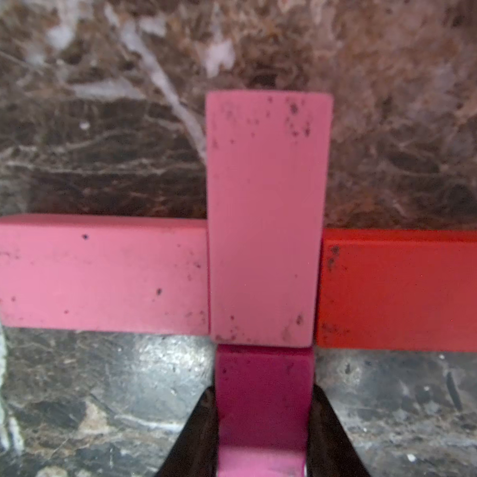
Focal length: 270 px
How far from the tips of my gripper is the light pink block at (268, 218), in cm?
6 cm.
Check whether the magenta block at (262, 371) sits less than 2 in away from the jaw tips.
Yes.
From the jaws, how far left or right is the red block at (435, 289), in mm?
Right 45 mm.
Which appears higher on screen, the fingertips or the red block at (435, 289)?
The red block at (435, 289).
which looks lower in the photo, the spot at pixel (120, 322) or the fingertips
The fingertips.
